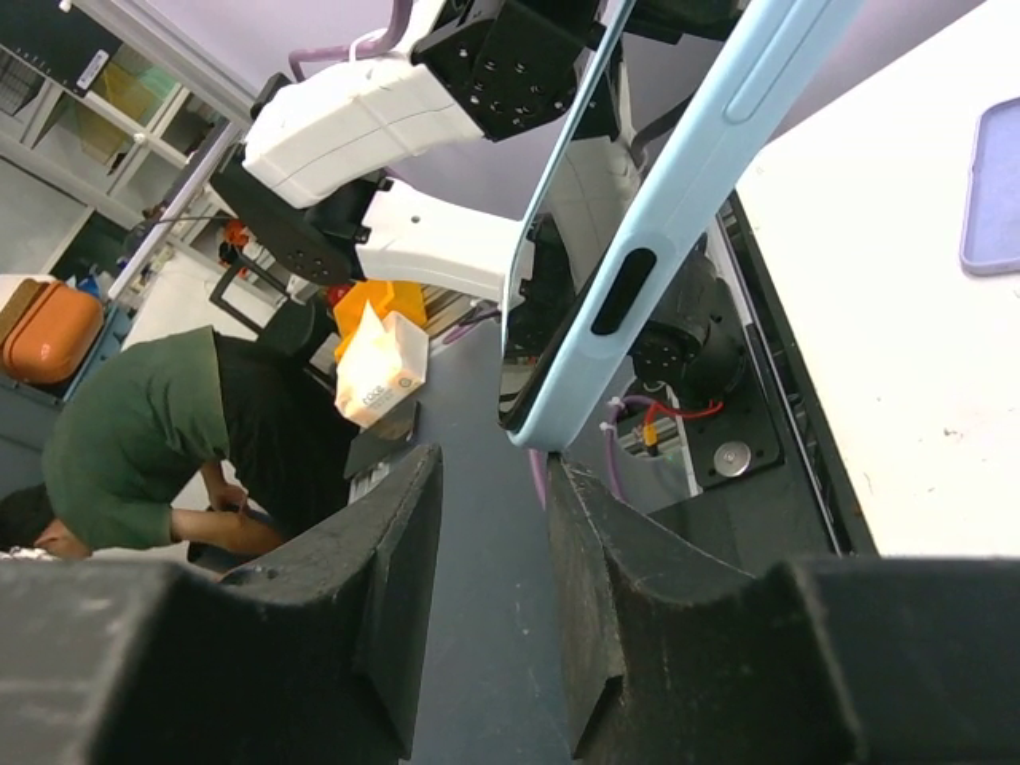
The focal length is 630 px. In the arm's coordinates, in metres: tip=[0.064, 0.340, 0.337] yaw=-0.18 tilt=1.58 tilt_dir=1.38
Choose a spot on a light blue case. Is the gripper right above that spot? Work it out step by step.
Light blue case: pixel (784, 39)
Where the gripper would land: (927, 713)
Gap right in the picture ≈ 0.092 m (measured in the arm's xy plane; from this camera angle, the point appears left of the landing spot)
Gap up in the picture ≈ -0.003 m
Picture right, in the arm's axes = (cos(yaw), sin(yaw)) = (cos(-0.18), sin(-0.18)) = (0.984, -0.179)
Picture up, in the arm's axes = (-sin(yaw), cos(yaw)) = (0.179, 0.984)
Move = gap right × picture right + gap up × picture up = 0.092 × (0.984, -0.179) + (-0.003) × (0.179, 0.984) = (0.090, -0.019) m
New position = tip + move = (0.064, 0.340) + (0.090, -0.019) = (0.154, 0.321) m
Distance to move = √(0.090² + (-0.019)²) = 0.092 m
Lined up (within 0.02 m)? 0.092 ≥ 0.02, so no
